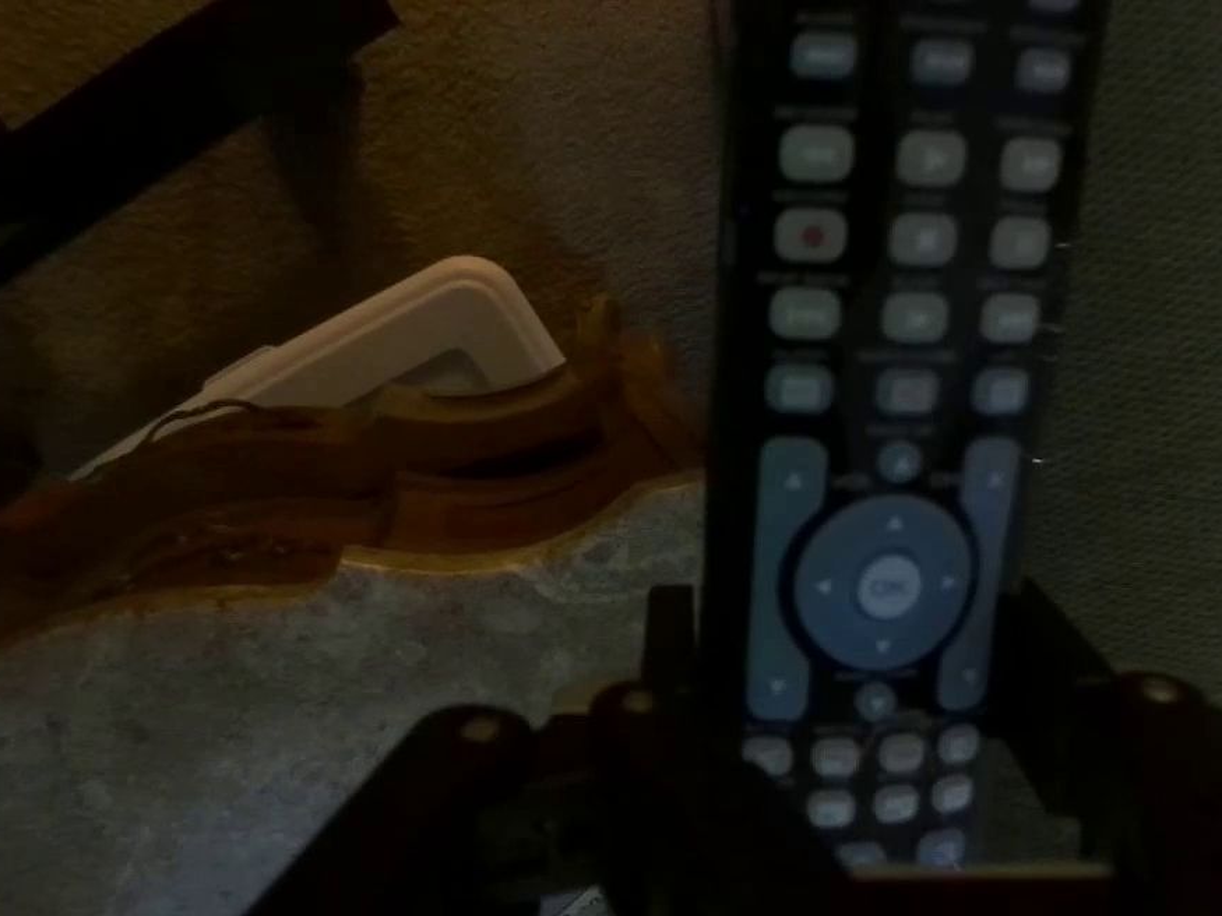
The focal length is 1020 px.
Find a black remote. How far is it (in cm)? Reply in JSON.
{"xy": [909, 102], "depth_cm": 12.8}
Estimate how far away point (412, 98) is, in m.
0.864
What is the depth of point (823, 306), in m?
0.135
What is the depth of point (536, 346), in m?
0.781
